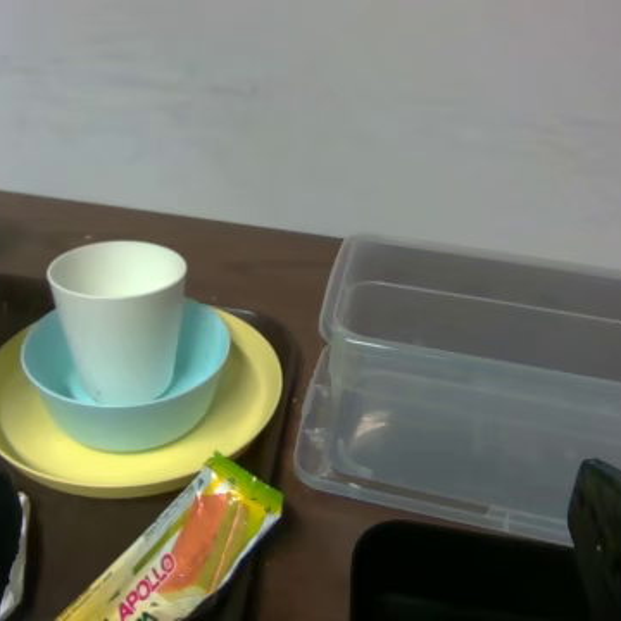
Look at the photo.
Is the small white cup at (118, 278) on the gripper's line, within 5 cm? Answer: No
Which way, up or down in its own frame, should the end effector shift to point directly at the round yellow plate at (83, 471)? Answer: Down
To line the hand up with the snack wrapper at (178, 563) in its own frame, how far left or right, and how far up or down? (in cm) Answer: Left by 4.7 cm, down by 13.5 cm
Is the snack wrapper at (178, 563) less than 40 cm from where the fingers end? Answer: Yes
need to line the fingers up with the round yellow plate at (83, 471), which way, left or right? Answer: Left
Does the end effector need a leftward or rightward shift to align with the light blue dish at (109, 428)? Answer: Left
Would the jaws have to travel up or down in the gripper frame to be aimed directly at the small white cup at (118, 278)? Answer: Down
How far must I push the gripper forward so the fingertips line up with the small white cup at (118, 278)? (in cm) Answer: 24.8 cm
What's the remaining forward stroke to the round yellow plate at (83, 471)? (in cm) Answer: 16.5 cm
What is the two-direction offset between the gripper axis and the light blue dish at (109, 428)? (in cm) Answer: Left by 9.4 cm, down by 11.3 cm
